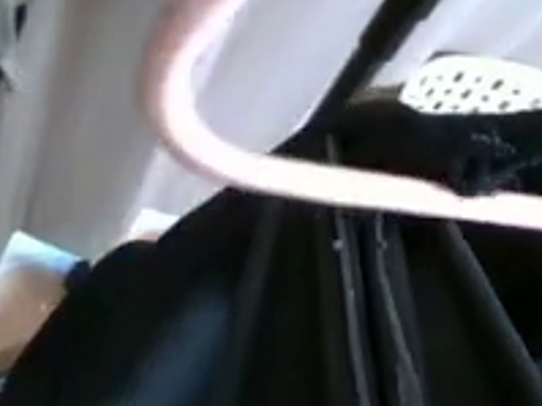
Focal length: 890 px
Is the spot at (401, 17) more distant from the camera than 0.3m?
Yes.
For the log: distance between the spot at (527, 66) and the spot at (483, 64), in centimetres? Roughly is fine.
I get 10cm.
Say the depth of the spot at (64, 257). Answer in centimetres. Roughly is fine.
Close to 127cm.
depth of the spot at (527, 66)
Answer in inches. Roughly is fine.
Roughly 48in.
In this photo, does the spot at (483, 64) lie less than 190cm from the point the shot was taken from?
Yes.
